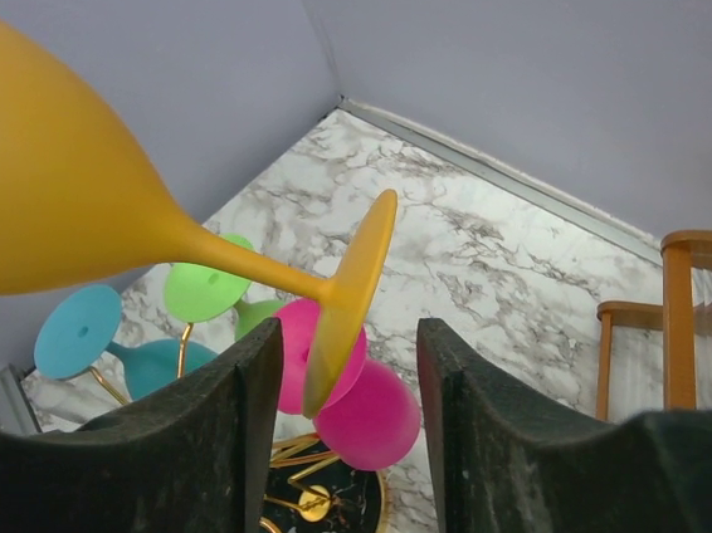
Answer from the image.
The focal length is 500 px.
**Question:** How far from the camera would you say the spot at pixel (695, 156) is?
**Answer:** 0.492m.

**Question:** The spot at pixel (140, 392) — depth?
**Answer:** 0.420m.

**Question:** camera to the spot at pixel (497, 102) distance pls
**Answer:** 0.662m.

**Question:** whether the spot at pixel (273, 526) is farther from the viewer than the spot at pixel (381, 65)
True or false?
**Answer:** False.

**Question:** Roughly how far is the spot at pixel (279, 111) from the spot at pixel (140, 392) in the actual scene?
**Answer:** 0.627m.

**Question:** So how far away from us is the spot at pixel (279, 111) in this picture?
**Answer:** 0.910m.

